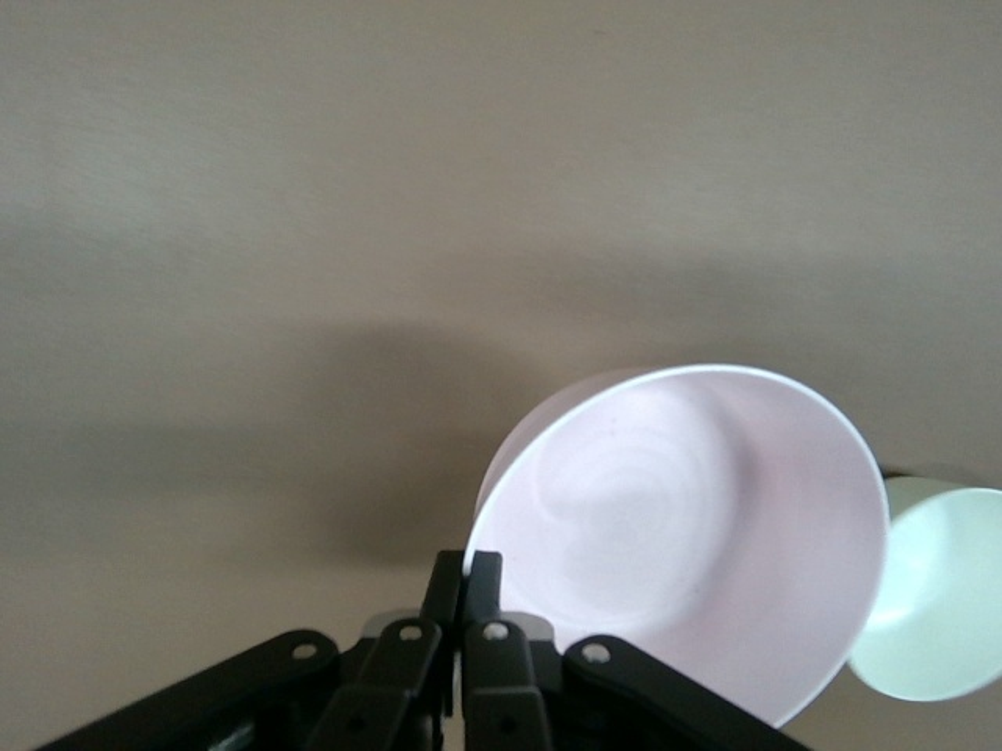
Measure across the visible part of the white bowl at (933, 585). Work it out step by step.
True size ~ 11.8 cm
Edges: (925, 479), (925, 701)
Size in the image = 701 - 479 = 222 px
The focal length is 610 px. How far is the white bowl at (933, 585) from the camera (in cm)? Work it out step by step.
Depth = focal length * true size / size in the image = 610 * 11.8 / 222 = 32.4 cm
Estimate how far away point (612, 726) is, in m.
0.104
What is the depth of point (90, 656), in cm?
28.2
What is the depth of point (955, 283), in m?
0.301
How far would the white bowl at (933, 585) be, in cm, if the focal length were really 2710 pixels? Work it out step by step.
Depth = focal length * true size / size in the image = 2710 * 11.8 / 222 = 144.0 cm
